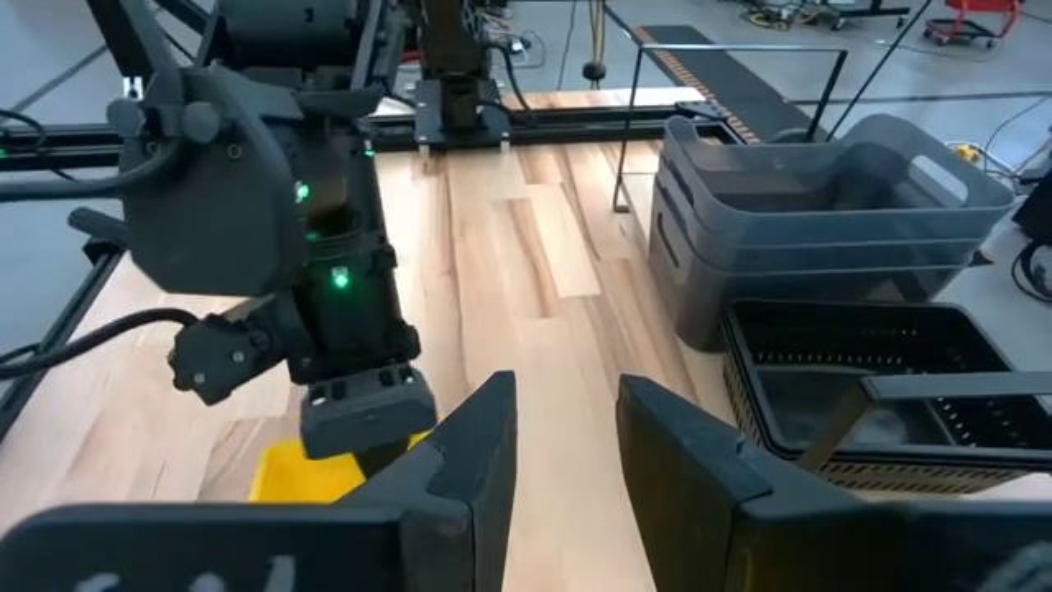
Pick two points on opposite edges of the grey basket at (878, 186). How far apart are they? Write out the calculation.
Real span ≈ 20.2 cm
Opposite edges: (681, 182), (992, 179)
Span in the image = √((992 − 681)² + (182 − 179)²) = 311 px
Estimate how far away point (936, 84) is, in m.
3.094
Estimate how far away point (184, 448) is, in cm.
37.7
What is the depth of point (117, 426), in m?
0.388
